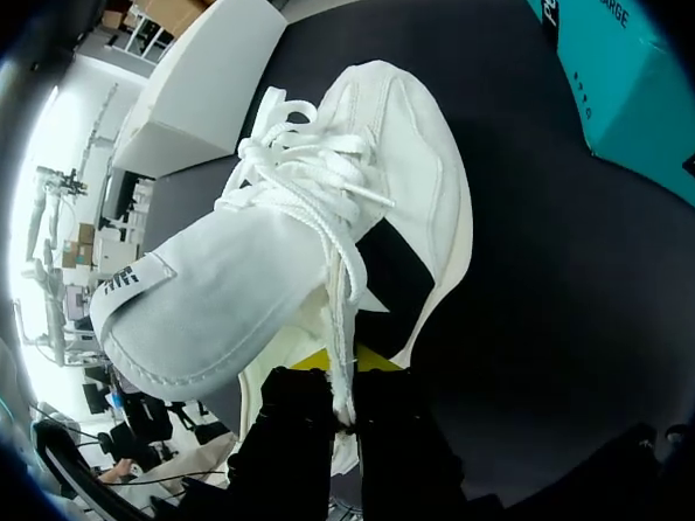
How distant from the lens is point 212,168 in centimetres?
32.7

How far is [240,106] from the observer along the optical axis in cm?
28.2

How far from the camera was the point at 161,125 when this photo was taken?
193 mm

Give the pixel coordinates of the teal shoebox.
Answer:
(632,80)

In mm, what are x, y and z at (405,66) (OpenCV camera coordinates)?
(60, -199, 190)

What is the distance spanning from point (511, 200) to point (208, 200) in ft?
1.23

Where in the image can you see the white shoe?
(324, 215)

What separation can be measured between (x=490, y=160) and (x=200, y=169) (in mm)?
415

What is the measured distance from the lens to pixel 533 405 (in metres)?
0.12

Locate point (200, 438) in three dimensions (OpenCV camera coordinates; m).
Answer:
(-1.053, 1.283, 1.188)

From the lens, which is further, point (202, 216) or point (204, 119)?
point (202, 216)

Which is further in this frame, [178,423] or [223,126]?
[178,423]

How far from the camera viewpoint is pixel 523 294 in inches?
5.54

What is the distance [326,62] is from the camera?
0.24 metres

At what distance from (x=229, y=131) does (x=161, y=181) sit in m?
0.33

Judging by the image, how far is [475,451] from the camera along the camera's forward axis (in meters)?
0.14

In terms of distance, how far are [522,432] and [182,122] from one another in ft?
1.53

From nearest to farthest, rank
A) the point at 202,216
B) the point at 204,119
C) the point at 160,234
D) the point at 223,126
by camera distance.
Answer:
1. the point at 204,119
2. the point at 223,126
3. the point at 202,216
4. the point at 160,234

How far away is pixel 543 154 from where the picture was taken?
13.4 centimetres
